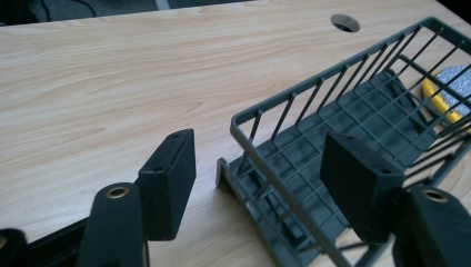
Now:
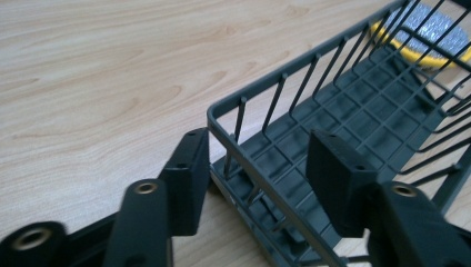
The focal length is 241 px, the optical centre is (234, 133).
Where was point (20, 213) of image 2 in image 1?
out of view
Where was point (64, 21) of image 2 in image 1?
[128, 66]
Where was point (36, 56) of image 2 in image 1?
[102, 103]
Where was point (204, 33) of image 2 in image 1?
[260, 87]
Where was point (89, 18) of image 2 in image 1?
[150, 63]
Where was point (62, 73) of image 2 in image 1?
[126, 124]
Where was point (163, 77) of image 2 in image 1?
[223, 134]
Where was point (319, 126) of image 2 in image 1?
hidden
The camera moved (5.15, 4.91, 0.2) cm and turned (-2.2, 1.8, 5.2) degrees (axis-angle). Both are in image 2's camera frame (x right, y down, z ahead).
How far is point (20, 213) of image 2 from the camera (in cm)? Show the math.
Same point in image 1: out of view, so can't triangulate
Depth by eye ≈ 16.6 cm
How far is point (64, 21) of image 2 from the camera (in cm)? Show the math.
Same point in image 1: (128, 66)
Lens distortion: small
Corrected for the turn = (128, 66) rotated by (2.2, -1.8, -5.2) degrees = (111, 65)
Parallax in x = 111 - 64 = 47 px
Pixels from centre = 111 - 234 = -123 px
Depth = (focal length * move right - pixels from centre * move ahead) / parallax = (241 * 5.15 - (-123) * 0.2) / 47 = (1241.15 - (-24.6)) / 47 = 1265.75 / 47 = 26.9 cm
